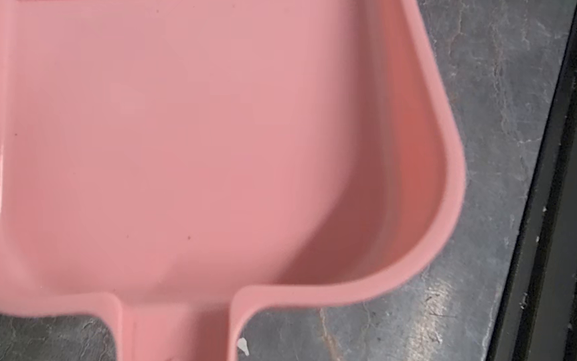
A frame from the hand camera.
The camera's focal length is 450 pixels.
### If I drew a straight line from the surface at (126,86) to the surface at (506,56), how long would it be? I need it in m. Leave out the unit.
0.438

### If I drew a straight line from the surface at (208,258) to the surface at (258,167), how long would it be? I need it in m. Leave out the unit.
0.030

### If I drew a straight line from the surface at (477,303) to the surface at (301,164), how long would it be? I need it in m. Leave out the unit.
0.258

### I wonder if the surface at (477,303) is further away from the camera than the surface at (506,56). Reply YES or NO.
NO.

### Please report the distance between the lens and the surface at (301,164). I need it in m. Leave out the unit.
0.141

### For this image, determine the depth of the surface at (258,167). I need it in m. Leave out the unit.
0.140

### The surface at (208,258) closer than the surface at (365,37)? Reply YES or NO.
YES.

### Tell me the distance from the viewpoint to the surface at (126,86). I need it in m. Leave out the unit.
0.144

